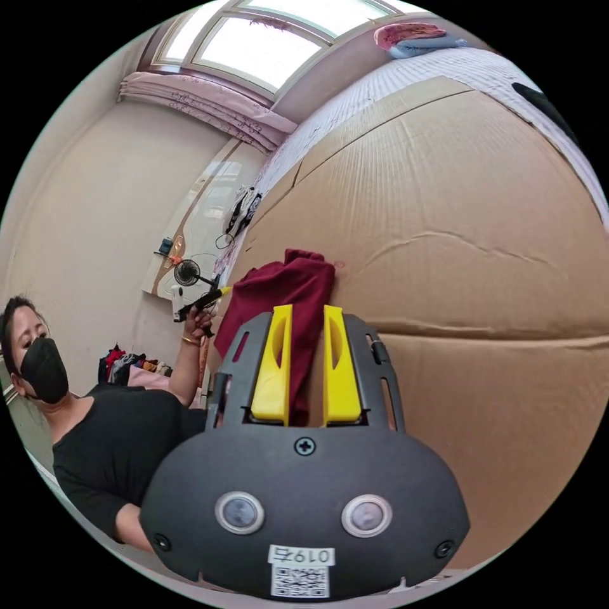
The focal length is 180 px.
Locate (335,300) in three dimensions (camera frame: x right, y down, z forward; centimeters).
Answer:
(5.5, -2.2, 28.8)

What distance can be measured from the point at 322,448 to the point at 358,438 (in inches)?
0.47

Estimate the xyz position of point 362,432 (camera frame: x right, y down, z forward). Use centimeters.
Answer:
(2.0, 3.9, 4.8)

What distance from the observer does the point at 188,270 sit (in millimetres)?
1728

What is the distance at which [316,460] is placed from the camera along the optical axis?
0.041 meters

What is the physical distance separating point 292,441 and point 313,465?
0.010 metres

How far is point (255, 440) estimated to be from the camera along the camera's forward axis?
46 mm

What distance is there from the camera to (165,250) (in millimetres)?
2067

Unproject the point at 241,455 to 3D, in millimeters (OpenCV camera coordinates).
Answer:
(-19, 43, 41)

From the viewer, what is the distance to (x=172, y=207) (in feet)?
7.118

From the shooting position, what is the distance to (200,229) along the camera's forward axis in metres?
2.324

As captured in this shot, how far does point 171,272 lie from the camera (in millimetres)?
2095

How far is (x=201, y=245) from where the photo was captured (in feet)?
7.606

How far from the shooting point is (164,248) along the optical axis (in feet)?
6.749
